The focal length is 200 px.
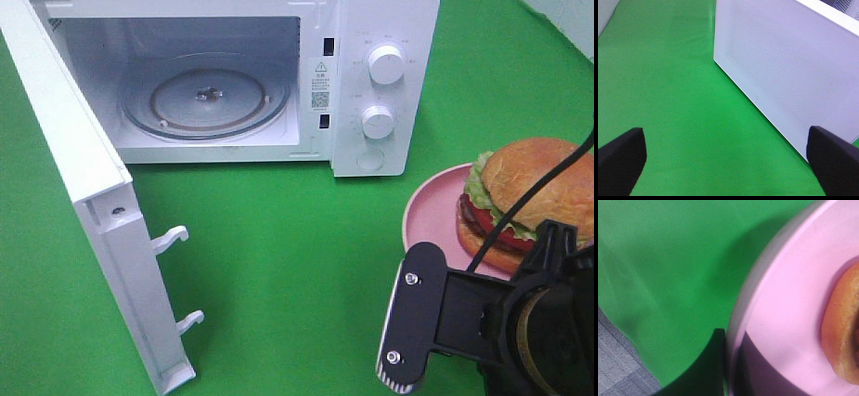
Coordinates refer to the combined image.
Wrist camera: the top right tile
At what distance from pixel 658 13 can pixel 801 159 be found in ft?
1.945

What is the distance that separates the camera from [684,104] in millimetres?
440

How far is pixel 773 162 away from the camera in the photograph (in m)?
0.374

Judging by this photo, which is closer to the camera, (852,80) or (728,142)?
(852,80)

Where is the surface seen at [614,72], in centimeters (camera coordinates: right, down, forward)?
(-27.0, -4.0, 48.3)

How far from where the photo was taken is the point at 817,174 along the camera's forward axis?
112 mm

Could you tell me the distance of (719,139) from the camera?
39.4cm

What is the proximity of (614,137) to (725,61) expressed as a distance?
276 mm

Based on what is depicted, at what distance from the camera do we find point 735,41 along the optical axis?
1.344 ft

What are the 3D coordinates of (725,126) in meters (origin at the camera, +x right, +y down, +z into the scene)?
(-0.006, 0.077, 0.413)

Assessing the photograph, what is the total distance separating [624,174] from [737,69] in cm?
36.6

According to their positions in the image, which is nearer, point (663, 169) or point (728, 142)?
point (663, 169)

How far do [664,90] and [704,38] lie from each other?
220mm

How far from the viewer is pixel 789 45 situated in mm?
298

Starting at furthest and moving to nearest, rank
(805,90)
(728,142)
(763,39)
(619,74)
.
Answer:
1. (619,74)
2. (728,142)
3. (763,39)
4. (805,90)

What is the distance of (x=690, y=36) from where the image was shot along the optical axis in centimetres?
59.7

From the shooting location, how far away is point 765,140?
1.314 ft
